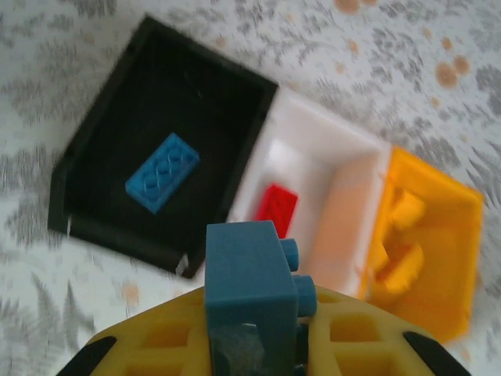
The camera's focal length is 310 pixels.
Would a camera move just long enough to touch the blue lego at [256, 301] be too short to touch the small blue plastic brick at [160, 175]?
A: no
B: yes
B: yes
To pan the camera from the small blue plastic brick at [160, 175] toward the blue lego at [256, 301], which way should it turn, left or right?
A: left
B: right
B: right
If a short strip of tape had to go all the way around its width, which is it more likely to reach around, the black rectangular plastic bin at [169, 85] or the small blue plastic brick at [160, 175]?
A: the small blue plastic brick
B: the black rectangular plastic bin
A: the small blue plastic brick
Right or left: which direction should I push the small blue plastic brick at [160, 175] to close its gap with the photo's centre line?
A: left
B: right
B: right
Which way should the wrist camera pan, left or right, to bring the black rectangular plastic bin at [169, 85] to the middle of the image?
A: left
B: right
A: left
